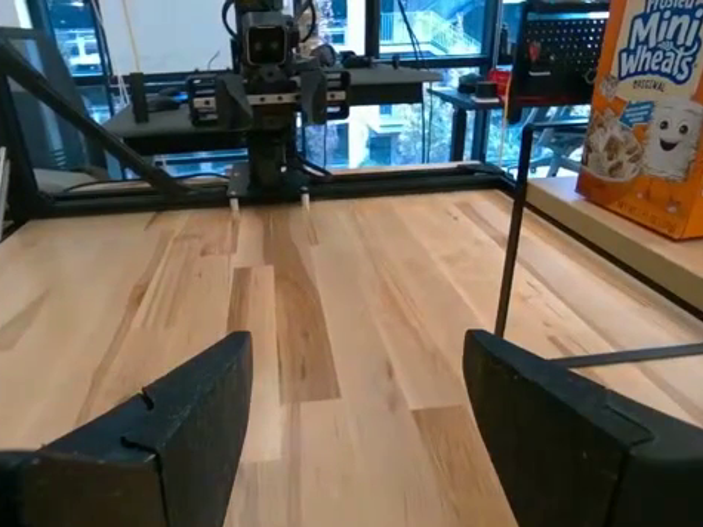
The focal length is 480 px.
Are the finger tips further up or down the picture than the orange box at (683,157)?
down
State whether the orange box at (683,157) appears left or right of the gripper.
right
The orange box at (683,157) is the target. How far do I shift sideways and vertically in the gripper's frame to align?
5.4 inches right, 1.2 inches up
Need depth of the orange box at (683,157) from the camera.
about 7.6 inches
